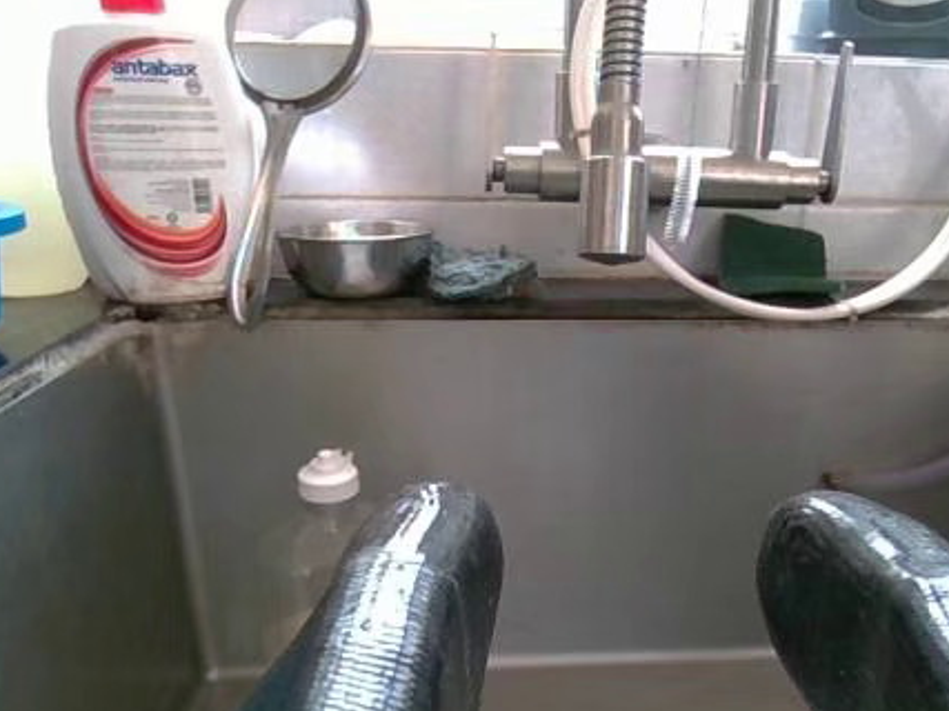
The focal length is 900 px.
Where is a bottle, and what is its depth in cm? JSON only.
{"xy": [152, 132], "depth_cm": 42.7}
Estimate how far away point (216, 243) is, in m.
0.45
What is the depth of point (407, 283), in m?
0.48
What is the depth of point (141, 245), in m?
0.44
